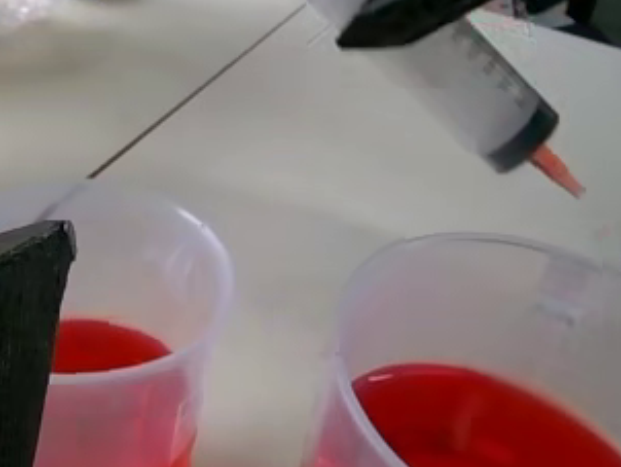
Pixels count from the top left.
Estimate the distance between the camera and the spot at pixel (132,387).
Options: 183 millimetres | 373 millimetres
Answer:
183 millimetres
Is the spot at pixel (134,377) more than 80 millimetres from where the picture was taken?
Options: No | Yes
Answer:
Yes
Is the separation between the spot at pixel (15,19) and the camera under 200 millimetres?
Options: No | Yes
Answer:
No
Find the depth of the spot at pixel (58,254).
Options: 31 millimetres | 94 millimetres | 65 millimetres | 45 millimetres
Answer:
94 millimetres
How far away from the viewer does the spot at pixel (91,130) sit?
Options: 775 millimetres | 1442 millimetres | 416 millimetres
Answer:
416 millimetres
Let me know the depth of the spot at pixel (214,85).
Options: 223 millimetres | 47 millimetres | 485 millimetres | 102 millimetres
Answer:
485 millimetres
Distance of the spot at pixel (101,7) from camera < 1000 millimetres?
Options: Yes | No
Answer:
Yes
